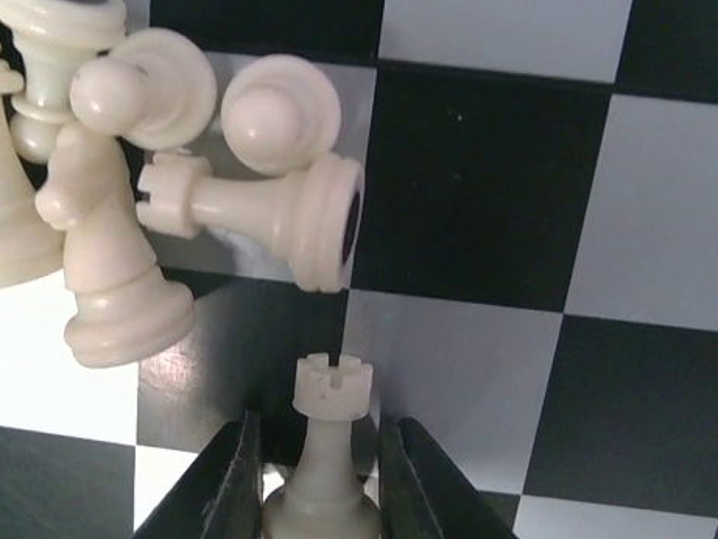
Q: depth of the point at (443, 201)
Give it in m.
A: 0.087
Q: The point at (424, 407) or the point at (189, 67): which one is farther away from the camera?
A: point at (424, 407)
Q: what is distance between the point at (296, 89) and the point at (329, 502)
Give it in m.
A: 0.057
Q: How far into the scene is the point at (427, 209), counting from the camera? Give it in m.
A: 0.087
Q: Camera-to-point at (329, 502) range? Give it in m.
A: 0.088
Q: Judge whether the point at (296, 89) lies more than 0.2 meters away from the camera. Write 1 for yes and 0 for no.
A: 0
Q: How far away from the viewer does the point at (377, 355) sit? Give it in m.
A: 0.094
